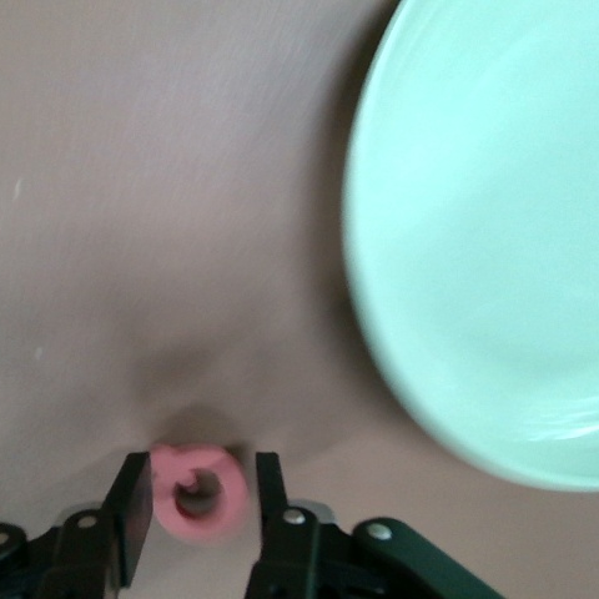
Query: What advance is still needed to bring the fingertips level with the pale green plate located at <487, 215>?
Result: I'd say 0.8 cm.
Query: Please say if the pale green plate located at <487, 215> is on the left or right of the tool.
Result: The pale green plate located at <487, 215>? right.
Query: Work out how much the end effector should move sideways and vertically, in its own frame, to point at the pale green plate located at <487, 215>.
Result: Move the gripper 9.7 cm right and 8.9 cm up.
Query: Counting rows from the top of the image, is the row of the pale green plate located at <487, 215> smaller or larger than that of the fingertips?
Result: The row number is smaller for the pale green plate located at <487, 215>.
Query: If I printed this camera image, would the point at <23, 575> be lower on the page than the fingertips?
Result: Yes.
